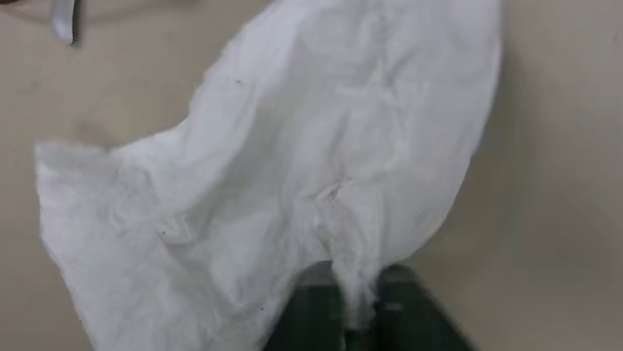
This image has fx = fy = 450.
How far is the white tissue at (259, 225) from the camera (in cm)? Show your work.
Real span: about 10.4 cm
Endpoints: (89, 335), (496, 74)
Apparent span = sqrt((496 - 89)^2 + (335 - 74)^2) = 483 px
Depth = focal length * real span / apparent span = 450 * 10.4 / 483 = 9.7 cm
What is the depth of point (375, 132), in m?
0.100
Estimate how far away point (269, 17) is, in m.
0.102
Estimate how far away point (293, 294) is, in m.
0.084
